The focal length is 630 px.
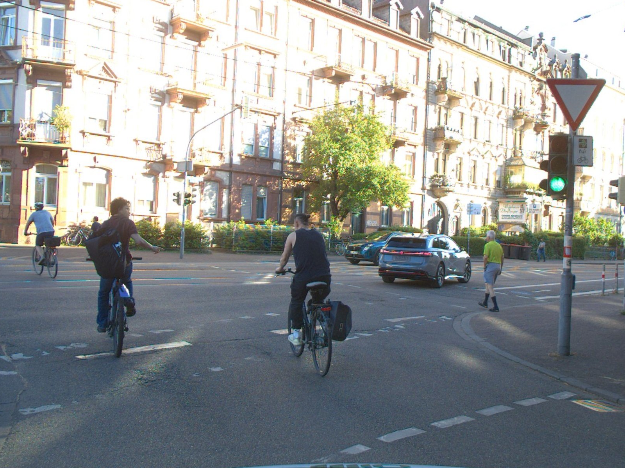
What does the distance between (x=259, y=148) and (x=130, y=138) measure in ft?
27.7

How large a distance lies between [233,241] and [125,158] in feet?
22.7

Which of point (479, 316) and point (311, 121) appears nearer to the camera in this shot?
point (479, 316)

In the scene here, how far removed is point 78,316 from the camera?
31.9 ft

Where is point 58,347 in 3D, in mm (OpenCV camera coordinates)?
(-3057, 1305, 7668)

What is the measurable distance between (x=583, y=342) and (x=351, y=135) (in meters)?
27.9

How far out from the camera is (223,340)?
8624 mm

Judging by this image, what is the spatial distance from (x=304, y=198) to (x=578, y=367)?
34357mm

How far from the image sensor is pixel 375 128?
125 feet

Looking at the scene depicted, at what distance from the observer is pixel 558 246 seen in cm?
5293

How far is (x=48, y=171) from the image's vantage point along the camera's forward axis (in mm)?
31175

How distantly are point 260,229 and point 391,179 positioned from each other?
8.55 meters

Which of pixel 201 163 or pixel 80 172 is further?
pixel 201 163

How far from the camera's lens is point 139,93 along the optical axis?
3347 cm

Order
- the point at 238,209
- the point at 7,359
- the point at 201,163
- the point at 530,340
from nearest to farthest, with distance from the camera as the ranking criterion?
the point at 7,359 < the point at 530,340 < the point at 201,163 < the point at 238,209

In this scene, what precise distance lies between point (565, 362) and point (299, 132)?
34.3 m

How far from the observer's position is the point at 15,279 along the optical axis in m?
14.9

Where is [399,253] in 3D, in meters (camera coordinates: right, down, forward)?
(2.50, 0.55, 18.23)

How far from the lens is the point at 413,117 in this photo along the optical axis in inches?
1955

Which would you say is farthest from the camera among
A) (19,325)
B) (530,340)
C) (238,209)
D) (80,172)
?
(238,209)

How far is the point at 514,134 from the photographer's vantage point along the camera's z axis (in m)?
62.4

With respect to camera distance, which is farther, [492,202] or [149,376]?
[492,202]

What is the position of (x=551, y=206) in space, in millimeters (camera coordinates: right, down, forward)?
(24994, -2723, 65411)
